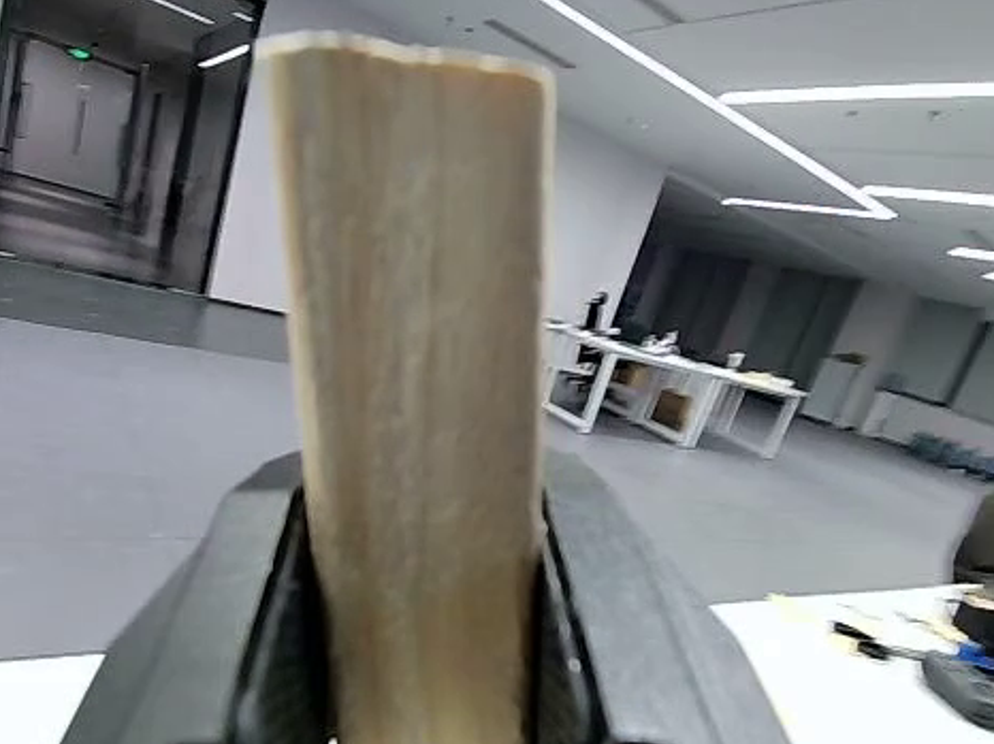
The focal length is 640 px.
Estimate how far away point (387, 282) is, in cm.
6.0
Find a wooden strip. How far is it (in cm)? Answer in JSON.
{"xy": [414, 152], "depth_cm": 5.8}
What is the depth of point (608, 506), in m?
0.073
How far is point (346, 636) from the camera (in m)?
0.070
